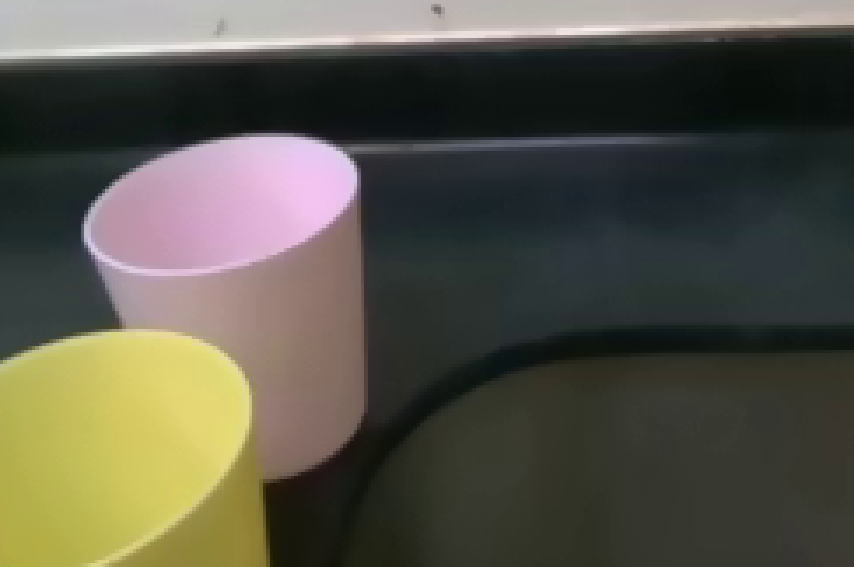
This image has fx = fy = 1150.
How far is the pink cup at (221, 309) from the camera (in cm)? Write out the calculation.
True size ≈ 6.4 cm
Edge pixels: (117, 314), (362, 303)
Apparent size = √((362 - 117)² + (314 - 303)²) = 245 px
Distance from the camera = focal length × true size / apparent size = 1150 × 6.4 / 245 = 30.0 cm
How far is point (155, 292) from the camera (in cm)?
28.2
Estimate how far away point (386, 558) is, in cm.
31.3
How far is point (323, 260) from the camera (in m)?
0.30
